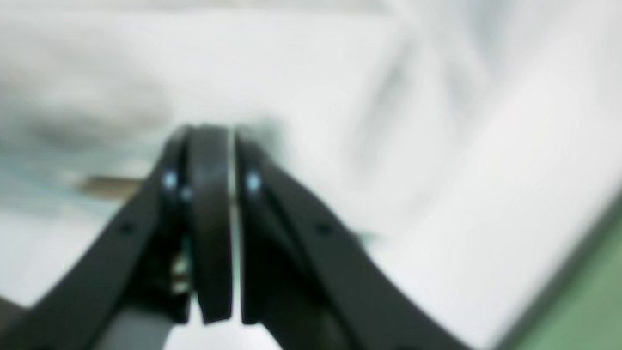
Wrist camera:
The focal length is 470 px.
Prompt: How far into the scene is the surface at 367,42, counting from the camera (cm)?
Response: Estimated at 20.0 cm.

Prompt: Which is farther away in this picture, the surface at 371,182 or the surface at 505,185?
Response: The more distant is the surface at 505,185.

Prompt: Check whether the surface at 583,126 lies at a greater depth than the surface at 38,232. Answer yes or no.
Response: Yes

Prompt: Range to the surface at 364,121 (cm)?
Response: 20.5 cm, roughly.

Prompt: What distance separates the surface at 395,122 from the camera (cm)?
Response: I'd estimate 21.6 cm.

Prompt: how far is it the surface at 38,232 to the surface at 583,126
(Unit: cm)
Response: Just about 26.9 cm.

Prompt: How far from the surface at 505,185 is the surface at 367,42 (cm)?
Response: About 11.4 cm.

